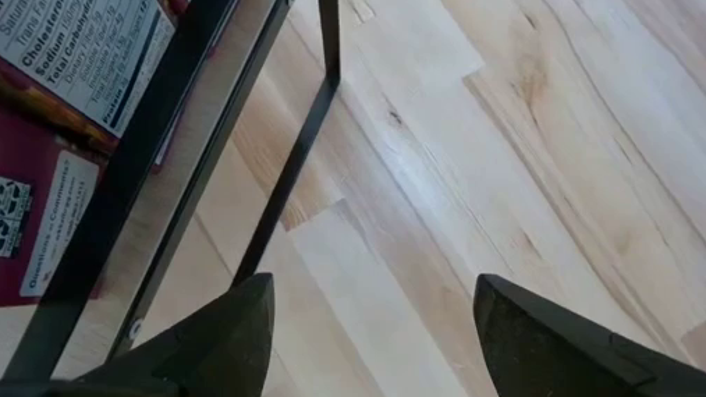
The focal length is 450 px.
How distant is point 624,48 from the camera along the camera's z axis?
1.062ft

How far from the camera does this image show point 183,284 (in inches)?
11.42

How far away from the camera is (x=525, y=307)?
87 millimetres

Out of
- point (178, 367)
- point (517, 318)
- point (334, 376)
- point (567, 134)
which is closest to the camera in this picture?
point (178, 367)

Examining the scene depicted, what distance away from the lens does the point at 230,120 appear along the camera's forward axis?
0.17 metres

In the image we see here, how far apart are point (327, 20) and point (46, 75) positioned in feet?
0.60

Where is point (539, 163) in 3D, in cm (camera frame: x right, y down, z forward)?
(12.4, -2.3, 30.8)

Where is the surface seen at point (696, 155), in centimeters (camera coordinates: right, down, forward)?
(22.9, -2.8, 30.9)

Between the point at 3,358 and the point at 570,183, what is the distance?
31.2 cm

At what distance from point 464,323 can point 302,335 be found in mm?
103

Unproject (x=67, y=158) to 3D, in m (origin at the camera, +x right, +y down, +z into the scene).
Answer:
(-0.072, -0.010, 0.111)

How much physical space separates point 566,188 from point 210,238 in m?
0.24

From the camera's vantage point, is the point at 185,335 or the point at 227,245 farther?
the point at 227,245

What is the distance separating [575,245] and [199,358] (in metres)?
0.29

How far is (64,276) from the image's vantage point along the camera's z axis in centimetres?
11.6

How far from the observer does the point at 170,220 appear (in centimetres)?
15.3

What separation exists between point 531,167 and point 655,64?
115 mm

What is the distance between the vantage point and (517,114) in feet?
1.03

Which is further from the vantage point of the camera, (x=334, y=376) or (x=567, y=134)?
(x=567, y=134)

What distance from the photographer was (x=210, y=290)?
0.948 ft

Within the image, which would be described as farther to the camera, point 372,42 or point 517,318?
point 372,42

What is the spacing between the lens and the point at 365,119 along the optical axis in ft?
1.03

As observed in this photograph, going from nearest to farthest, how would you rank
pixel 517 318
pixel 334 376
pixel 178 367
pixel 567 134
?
pixel 178 367, pixel 517 318, pixel 334 376, pixel 567 134
